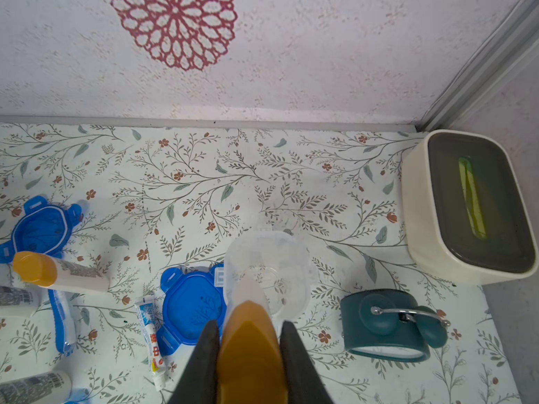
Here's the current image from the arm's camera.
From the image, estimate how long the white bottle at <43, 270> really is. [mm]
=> It comes to about 116 mm.
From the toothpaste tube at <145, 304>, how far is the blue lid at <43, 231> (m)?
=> ~0.209 m
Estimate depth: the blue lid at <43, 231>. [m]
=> Estimated at 0.368 m.
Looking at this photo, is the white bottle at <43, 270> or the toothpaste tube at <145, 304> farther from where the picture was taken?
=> The toothpaste tube.
